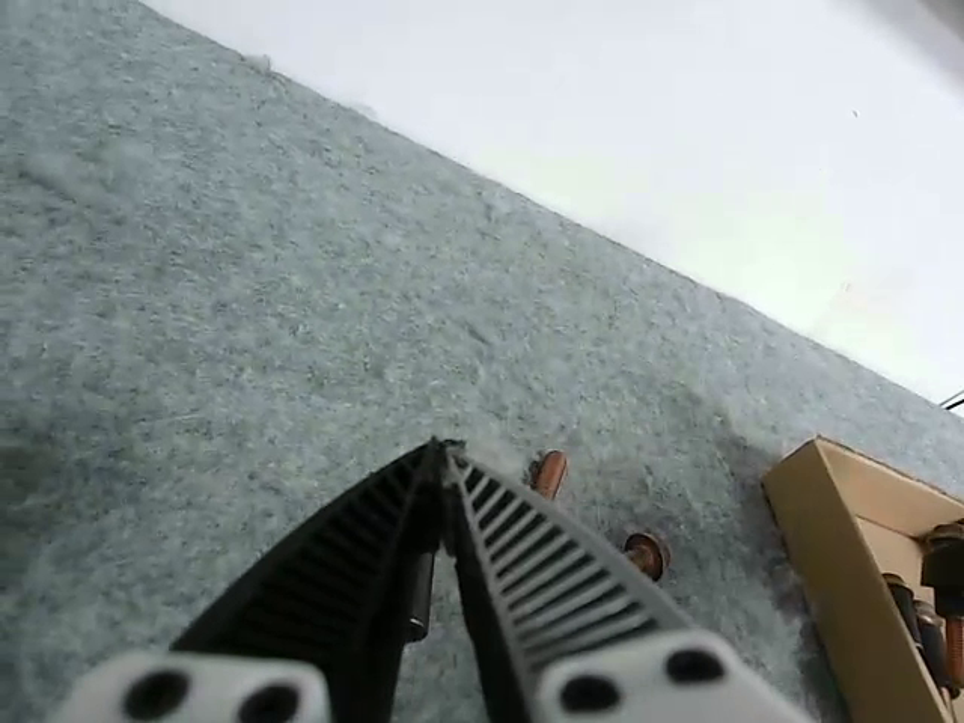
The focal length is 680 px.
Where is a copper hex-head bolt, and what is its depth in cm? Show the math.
Location: (643, 549)
Edge pixels: (630, 535), (664, 569)
Apparent span = sqrt((664 - 630)^2 + (569 - 535)^2) = 48 px
True span ≈ 1.9 cm
Depth = focal length * true span / apparent span = 680 * 1.9 / 48 = 26.9 cm
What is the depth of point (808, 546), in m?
0.341
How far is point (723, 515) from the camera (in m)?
0.330
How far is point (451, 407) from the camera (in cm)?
28.1
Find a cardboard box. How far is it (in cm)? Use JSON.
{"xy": [851, 515], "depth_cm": 33.4}
